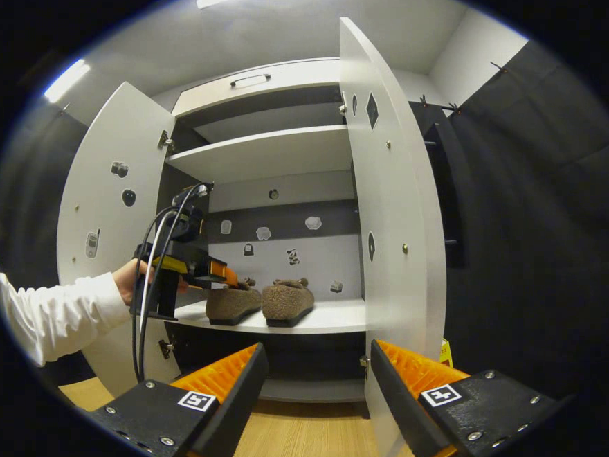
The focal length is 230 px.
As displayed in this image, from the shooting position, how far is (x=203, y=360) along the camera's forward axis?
0.495m

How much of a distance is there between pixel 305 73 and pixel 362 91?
352mm

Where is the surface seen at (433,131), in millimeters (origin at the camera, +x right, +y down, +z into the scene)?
(596, -526, 814)

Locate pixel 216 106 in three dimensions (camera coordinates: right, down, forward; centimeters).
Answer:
(-24.7, -38.7, 49.0)

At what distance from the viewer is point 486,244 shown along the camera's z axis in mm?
659

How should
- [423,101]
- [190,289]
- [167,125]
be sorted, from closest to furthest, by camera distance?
[167,125], [190,289], [423,101]

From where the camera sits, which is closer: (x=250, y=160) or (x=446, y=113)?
(x=250, y=160)

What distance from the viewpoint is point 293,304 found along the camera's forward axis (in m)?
0.398

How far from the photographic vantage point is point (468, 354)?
574 millimetres

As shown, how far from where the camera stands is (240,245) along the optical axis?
28.60 inches

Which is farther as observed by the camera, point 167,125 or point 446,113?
point 446,113

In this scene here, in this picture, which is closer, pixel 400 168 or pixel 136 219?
pixel 400 168

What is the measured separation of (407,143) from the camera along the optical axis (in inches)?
5.27

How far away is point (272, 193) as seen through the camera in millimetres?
736

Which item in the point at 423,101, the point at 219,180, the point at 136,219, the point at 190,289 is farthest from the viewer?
the point at 423,101

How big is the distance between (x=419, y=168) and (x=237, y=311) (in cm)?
44.7

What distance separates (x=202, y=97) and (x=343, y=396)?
934 millimetres

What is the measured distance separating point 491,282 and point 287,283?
0.786 meters

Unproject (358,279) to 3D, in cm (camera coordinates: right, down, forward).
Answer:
(17.0, 18.0, 65.9)

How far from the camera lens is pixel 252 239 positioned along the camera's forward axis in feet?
2.374

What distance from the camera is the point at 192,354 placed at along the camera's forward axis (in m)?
0.489

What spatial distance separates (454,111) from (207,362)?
160.0 cm

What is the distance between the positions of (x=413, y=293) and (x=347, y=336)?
573 mm
